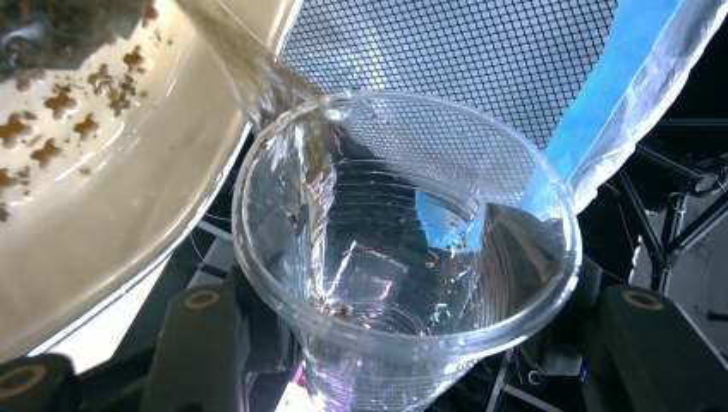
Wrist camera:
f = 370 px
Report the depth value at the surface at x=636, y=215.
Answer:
282.8 centimeters
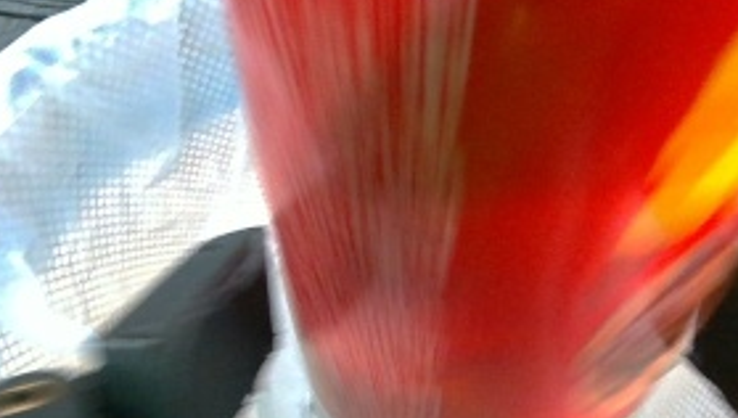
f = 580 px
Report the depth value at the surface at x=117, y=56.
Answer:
17.3 centimeters
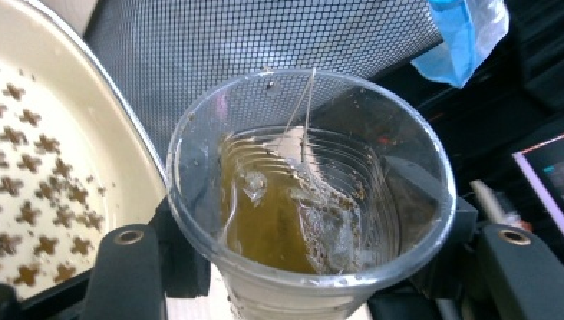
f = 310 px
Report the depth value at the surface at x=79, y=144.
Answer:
13.5 centimeters
